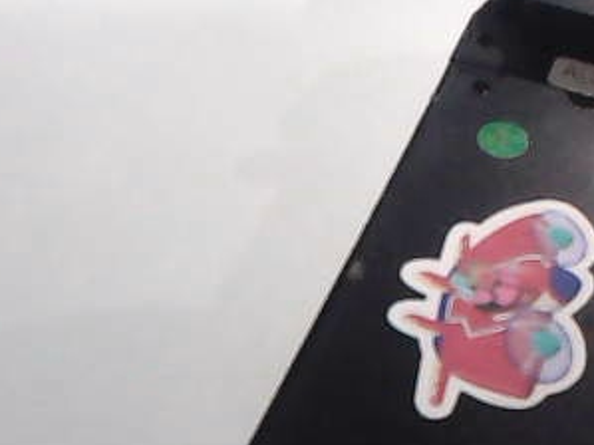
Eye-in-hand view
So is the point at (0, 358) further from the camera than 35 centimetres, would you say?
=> No
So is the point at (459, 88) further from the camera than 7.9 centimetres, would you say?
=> Yes
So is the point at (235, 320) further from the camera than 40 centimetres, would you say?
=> No
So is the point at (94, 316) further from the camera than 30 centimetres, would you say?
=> No
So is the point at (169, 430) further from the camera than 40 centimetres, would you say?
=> No
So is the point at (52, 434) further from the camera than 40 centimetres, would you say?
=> No
